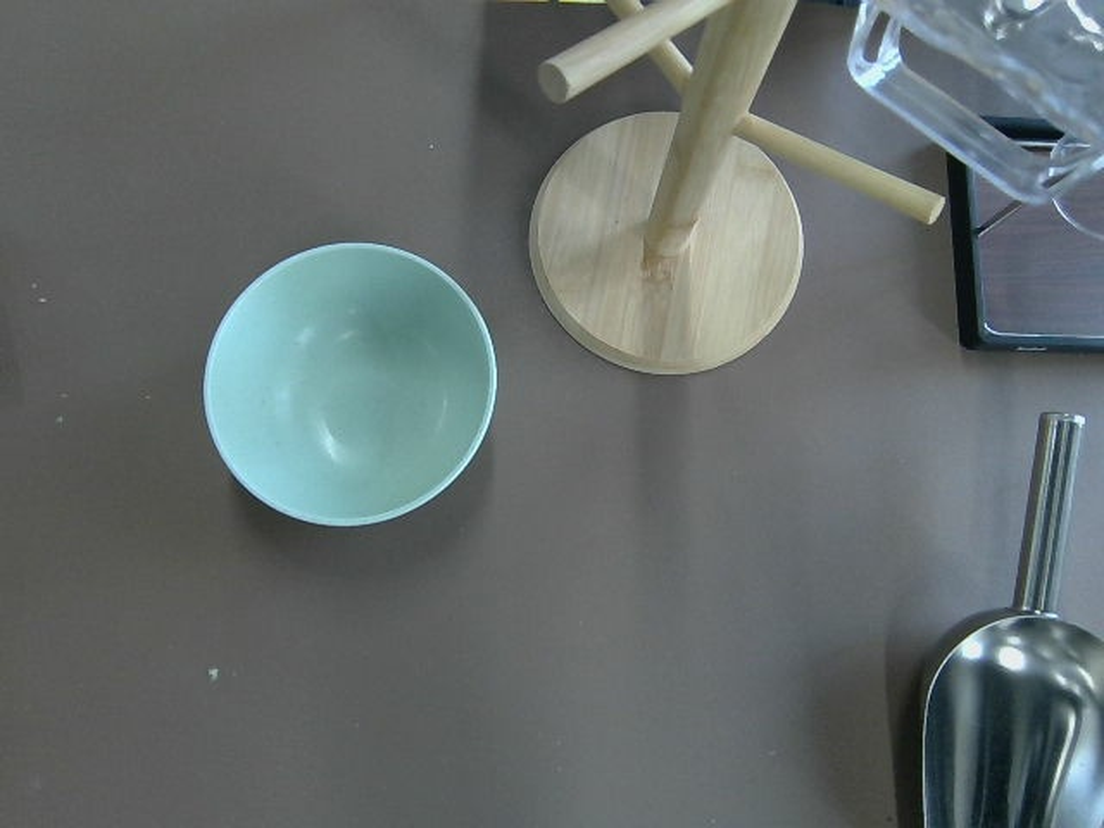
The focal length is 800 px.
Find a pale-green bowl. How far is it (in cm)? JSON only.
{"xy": [352, 383], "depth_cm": 41.6}
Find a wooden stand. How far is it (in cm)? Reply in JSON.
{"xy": [666, 242], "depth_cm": 41.0}
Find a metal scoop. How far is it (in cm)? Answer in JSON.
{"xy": [1009, 725], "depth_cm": 37.9}
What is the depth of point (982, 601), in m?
0.41
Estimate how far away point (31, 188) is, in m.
0.45
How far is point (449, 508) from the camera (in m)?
0.42
